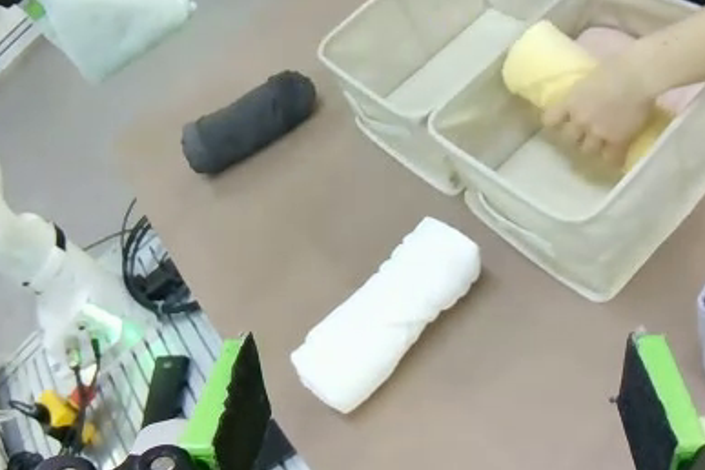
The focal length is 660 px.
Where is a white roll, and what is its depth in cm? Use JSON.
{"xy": [357, 347], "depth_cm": 61.8}
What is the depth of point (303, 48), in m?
1.061
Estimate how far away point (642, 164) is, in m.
0.544
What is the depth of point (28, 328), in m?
2.240
